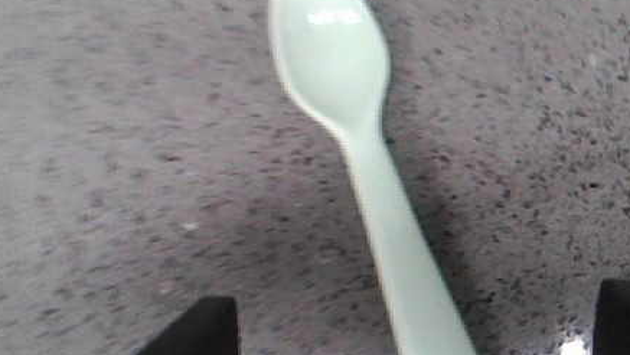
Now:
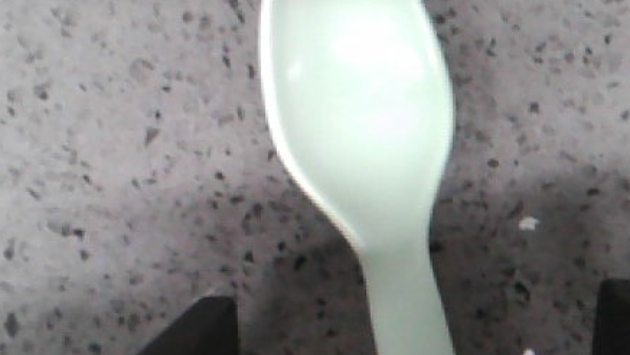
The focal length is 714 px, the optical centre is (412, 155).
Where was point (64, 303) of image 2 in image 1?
[171, 206]
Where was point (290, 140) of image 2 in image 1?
[293, 88]
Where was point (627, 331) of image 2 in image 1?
on the gripper
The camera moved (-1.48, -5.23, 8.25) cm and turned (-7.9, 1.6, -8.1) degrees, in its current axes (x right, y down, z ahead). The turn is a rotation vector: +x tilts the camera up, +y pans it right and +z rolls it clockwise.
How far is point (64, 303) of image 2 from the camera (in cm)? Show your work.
Match in image 1: (171, 206)
Lens distortion: small
With the camera's turn undone = (171, 206) rotated by (7.9, -1.6, 8.1) degrees = (150, 71)
Parallax in y = 71 - 303 = -232 px
Pixels from centre = 71 - 155 = -84 px
Depth = (focal length · move down - pixels from centre · move ahead) / parallax = (714 · (-5.23) - (-84) · 8.25) / (-232) = (-3734.22 - (-693)) / (-232) = -3041.22 / (-232) = 13.1 cm
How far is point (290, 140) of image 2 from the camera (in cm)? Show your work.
Match in image 1: (293, 88)
Lens distortion: small
With the camera's turn undone = (293, 88) rotated by (7.9, -1.6, 8.1) degrees = (287, -32)
Parallax in y = -32 - 140 = -172 px
Pixels from centre = -32 - 155 = -187 px
Depth = (focal length · move down - pixels from centre · move ahead) / parallax = (714 · (-5.23) - (-187) · 8.25) / (-172) = (-3734.22 - (-1542.75)) / (-172) = -2191.47 / (-172) = 12.7 cm
